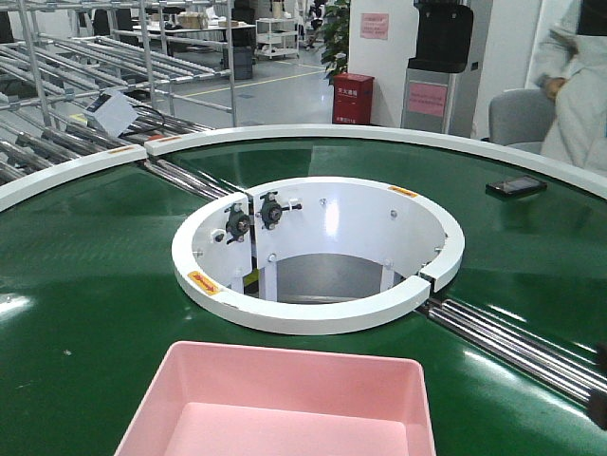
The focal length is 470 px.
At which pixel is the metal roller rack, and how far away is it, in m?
(147, 72), 2.438 m
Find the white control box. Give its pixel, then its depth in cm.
(112, 113), 191.1 cm
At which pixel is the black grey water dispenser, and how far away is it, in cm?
(443, 87), 327.4 cm
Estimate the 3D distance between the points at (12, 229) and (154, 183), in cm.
39.6
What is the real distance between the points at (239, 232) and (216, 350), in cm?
58.8
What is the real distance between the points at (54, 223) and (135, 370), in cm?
60.1
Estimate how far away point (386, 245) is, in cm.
128.3
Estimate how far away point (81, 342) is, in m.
0.772
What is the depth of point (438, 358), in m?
0.738
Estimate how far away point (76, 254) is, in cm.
101.9
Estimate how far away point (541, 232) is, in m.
1.104
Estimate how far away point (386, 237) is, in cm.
127.8
